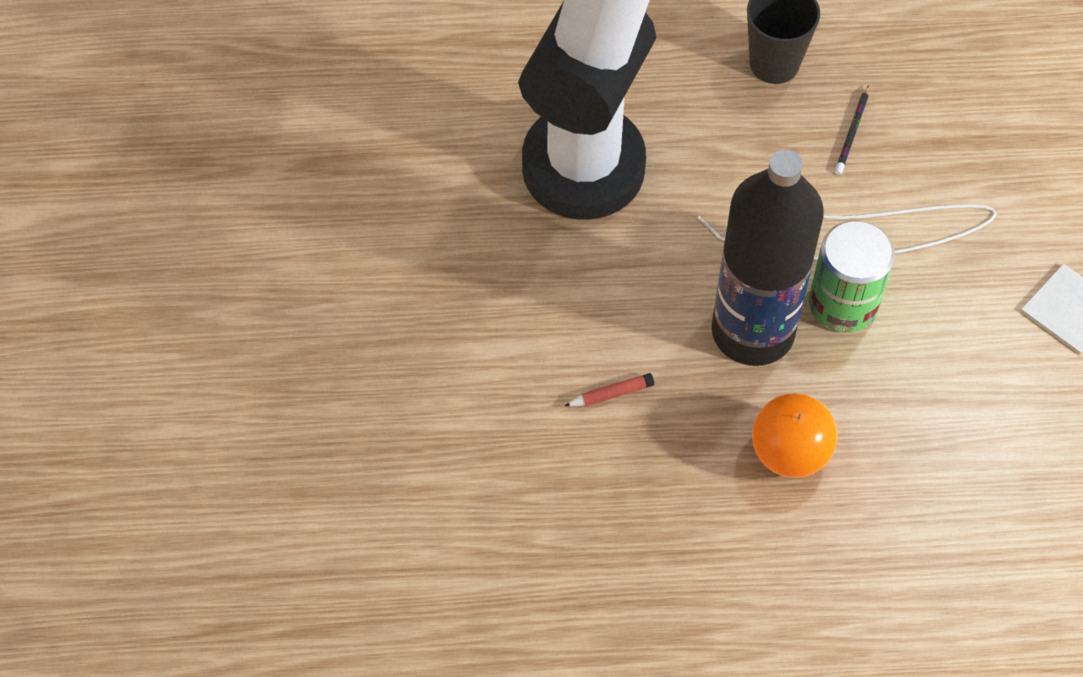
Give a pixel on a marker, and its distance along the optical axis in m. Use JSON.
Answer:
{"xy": [612, 391], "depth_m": 2.057}

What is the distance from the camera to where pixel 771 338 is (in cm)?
203.5

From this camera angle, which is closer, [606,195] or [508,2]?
[606,195]

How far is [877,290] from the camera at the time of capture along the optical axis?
2.037m

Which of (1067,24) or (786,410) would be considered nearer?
(786,410)

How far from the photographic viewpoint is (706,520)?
78.85 inches

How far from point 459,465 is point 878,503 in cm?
42.1

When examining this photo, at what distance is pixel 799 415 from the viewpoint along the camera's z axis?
1964 mm

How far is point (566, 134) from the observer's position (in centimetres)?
208.3

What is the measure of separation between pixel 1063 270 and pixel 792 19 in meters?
0.406

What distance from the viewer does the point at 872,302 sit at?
2056 mm

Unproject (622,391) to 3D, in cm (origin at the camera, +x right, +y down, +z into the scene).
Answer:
(8.2, 5.4, 205.9)

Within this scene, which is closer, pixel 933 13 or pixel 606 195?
pixel 606 195

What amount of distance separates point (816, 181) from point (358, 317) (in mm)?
520

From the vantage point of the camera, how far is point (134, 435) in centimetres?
204.6

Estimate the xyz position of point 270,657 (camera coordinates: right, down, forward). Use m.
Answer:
(-0.260, 0.306, 1.933)

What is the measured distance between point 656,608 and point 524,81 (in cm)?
53.4

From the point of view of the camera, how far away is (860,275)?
2.010 m

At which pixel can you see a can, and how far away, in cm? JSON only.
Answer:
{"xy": [851, 276], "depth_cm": 201.0}
